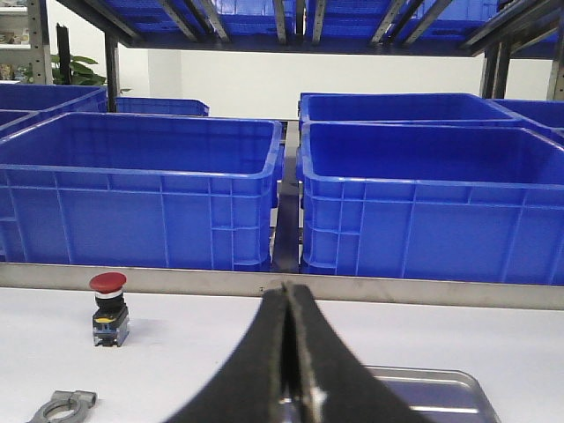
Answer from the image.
[request] So how far is the spot at (424, 109) from the spot at (448, 315), in centimetres? Number only.
[reply] 66.2
[request] Depth of the spot at (185, 241) minus depth of the spot at (107, 278), in centimetres? Number only.
[reply] 11.3
[request] Of the spot at (448, 315) and the spot at (424, 109), is the latter farther from the camera? (yes/no)
[reply] Yes.
[request] How far is the spot at (189, 352) from where the picture was taken, in centimetres? Number only.
[reply] 47.8
[request] What's the distance to the spot at (204, 30) from the camera position, in centimetres? Number only.
[reply] 217.2
[request] Estimate the distance between the camera and the spot at (511, 107). (Unit: centimetres) Number only.
[reply] 103.3
